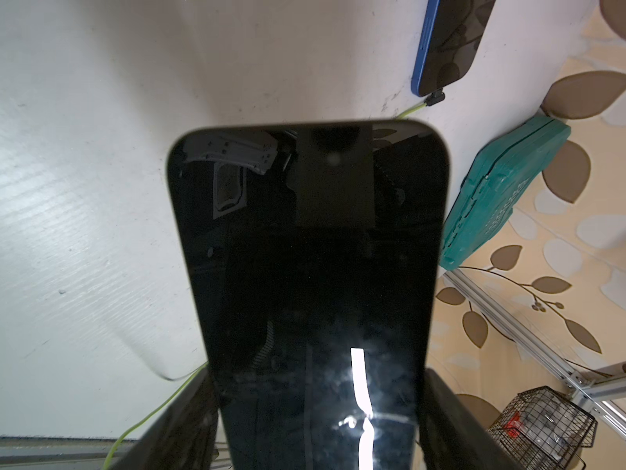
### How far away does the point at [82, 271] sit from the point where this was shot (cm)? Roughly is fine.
about 14 centimeters

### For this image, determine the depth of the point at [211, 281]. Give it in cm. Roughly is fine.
about 8 centimeters

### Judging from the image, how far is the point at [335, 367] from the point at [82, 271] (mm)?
about 146 millimeters

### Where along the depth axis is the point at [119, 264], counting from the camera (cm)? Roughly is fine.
about 15 centimeters

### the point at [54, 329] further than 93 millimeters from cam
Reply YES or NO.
YES

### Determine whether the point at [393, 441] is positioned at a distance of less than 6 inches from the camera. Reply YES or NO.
YES

